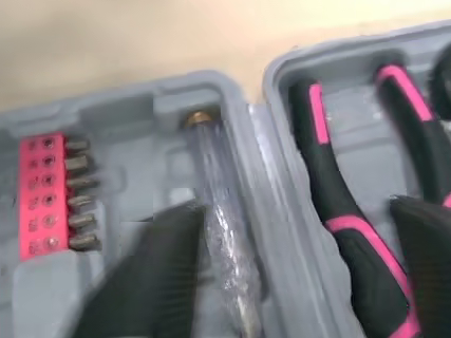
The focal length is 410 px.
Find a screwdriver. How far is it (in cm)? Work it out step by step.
Location: (229, 249)
Opposite edges: (217, 273), (255, 264)
Size in pixels = √((255 - 217)² + (273 - 264)²) = 39 px
Real size ≈ 1.3 cm
Depth = focal length · real size / size in pixels = 410 · 1.3 / 39 = 13.7 cm
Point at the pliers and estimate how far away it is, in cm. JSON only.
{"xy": [382, 300], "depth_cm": 12.9}
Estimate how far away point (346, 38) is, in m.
0.170
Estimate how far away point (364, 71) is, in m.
0.173
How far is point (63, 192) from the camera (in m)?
0.147
